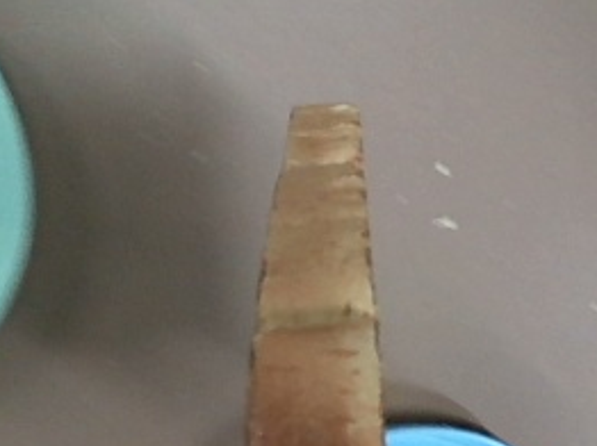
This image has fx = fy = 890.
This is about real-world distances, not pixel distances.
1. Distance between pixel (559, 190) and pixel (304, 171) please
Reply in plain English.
About 10.2 inches, straight-line.
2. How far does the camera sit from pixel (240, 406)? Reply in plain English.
Its depth is about 15.6 inches.
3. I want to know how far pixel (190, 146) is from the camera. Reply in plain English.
Its depth is about 13.9 inches.
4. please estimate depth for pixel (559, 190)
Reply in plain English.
Close to 15.6 inches.
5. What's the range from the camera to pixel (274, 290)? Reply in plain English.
The camera is 5.1 inches from pixel (274, 290).
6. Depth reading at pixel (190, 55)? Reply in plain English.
Maybe 13.5 inches.
